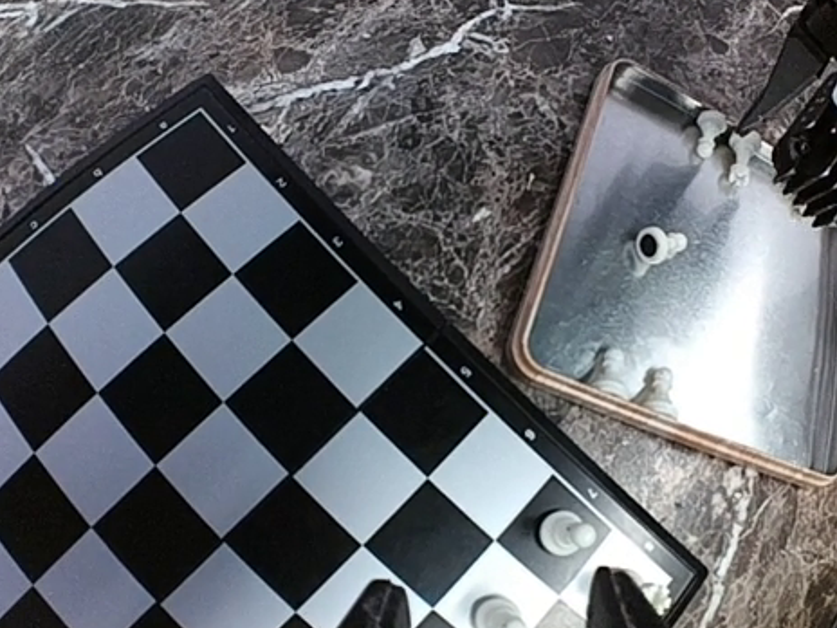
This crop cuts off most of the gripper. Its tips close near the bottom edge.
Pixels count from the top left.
For the white pawn located at (563, 535), what's the left/right correction for the gripper in m? Reply in plain English. Roughly 0.023 metres to the right for the white pawn located at (563, 535).
What about the metal tray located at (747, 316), within 0.4 metres of the jaw tips? True or false? True.
how much do we shift the wrist sideways to center the fingers on the board located at (202, 417)
Give it in m. Tell me briefly. Something like 0.095 metres to the left.
I want to know how far the board located at (202, 417) is from the camera. Give it in m. Answer in a sentence. I'd estimate 0.184 metres.
How far in the gripper's pointing direction does the white pawn located at (563, 535) lie beyond the fingertips in m? Answer in a sentence. I'd say 0.078 metres.
